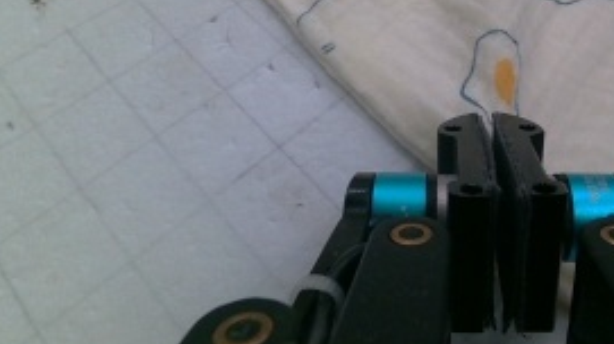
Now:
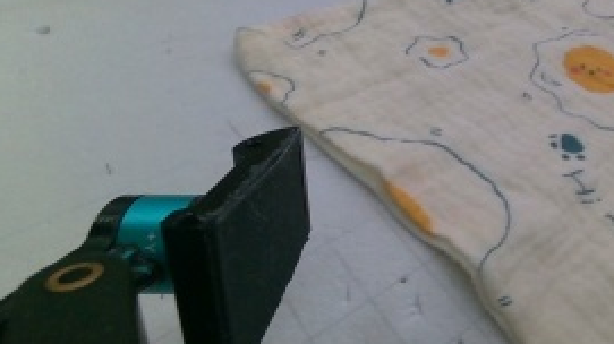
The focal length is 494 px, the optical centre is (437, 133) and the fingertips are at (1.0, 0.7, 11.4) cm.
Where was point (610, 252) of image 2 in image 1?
out of view
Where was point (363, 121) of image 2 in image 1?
out of view
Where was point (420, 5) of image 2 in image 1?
out of view
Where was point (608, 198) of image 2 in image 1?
out of view
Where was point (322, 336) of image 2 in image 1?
[122, 76]
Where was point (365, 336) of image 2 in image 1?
[168, 71]
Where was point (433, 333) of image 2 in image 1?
[241, 61]
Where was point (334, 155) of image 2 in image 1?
out of view
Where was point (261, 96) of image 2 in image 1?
out of view
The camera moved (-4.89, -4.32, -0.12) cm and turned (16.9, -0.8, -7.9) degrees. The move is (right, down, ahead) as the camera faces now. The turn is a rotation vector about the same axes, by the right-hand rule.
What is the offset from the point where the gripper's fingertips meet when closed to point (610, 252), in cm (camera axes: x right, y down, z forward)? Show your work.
In image 1: out of view, so can't triangulate
Depth: about 16.6 cm
Right of the camera = (x - centre x) * depth / focal length = (610 - 437) * 16.6 / 494 = 5.8 cm
Down from the camera = (y - centre y) * depth / focal length = (252 - 133) * 16.6 / 494 = 4.0 cm
Offset = (right, down, depth) - fingertips = (5.8, 4.0, 16.6) - (1.0, 0.7, 11.4) = (4.8, 3.3, 5.2) cm
Between the fingers? no
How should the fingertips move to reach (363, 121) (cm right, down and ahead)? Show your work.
In image 1: out of view, so can't triangulate
Depth: about 20.1 cm
Right of the camera = (x - centre x) * depth / focal length = (363 - 437) * 20.1 / 494 = -3.0 cm
Down from the camera = (y - centre y) * depth / focal length = (121 - 133) * 20.1 / 494 = -0.5 cm
Offset = (right, down, depth) - fingertips = (-3.0, -0.5, 20.1) - (1.0, 0.7, 11.4) = (-4.0, -1.2, 8.7) cm
Between the fingers? no
